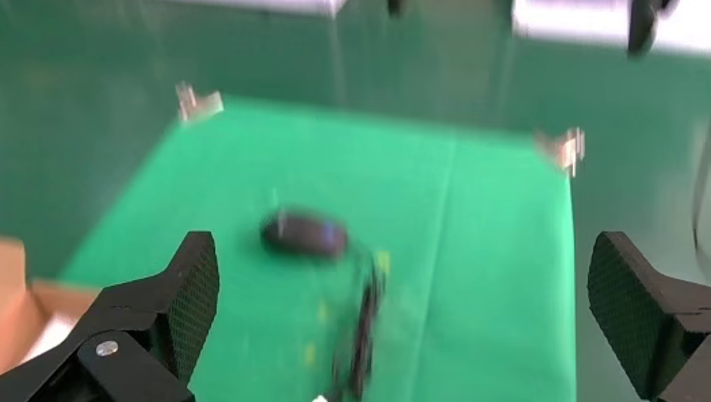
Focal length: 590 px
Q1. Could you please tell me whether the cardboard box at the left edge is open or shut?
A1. It is open.

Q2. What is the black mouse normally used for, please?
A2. It is normally used to move the pointer and click on things on a computer.

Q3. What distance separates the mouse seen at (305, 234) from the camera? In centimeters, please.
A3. It's roughly 67.2 centimetres from the lens.

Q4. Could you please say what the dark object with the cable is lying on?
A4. A bright green sheet.

